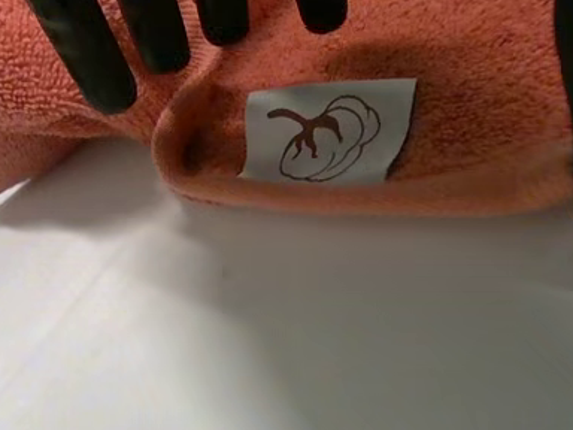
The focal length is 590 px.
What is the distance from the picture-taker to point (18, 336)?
19.5 centimetres

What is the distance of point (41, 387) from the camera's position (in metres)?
0.172

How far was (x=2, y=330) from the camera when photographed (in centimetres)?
20.3

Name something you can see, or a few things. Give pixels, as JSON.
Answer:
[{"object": "white label", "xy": [326, 132]}]

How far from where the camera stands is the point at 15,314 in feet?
0.675

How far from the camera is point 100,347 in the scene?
0.172 meters

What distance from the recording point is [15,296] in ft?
0.705

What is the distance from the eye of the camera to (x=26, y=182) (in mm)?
282
